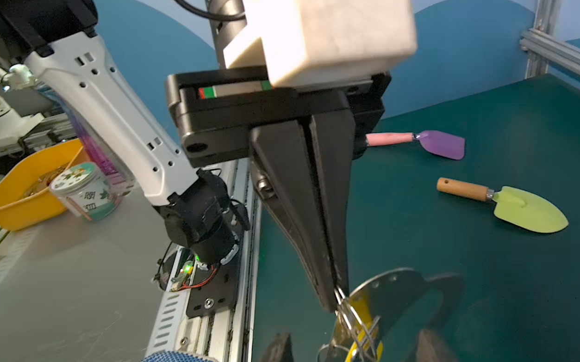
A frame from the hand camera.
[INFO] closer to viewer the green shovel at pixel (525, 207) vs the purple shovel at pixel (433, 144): the green shovel
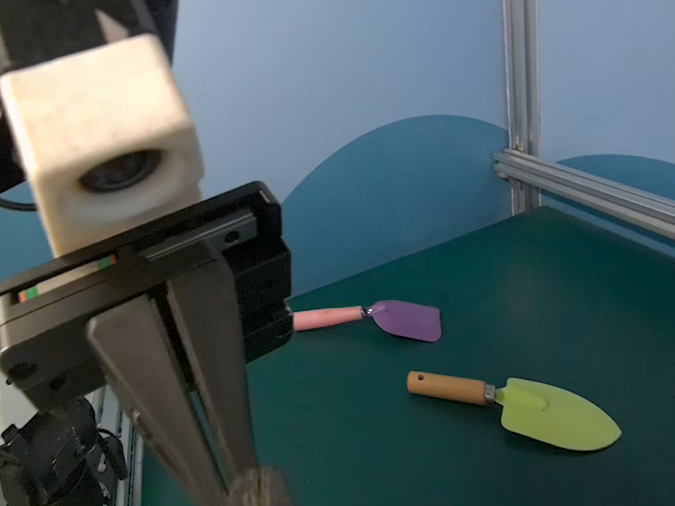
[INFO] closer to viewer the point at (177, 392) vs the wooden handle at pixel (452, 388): the point at (177, 392)
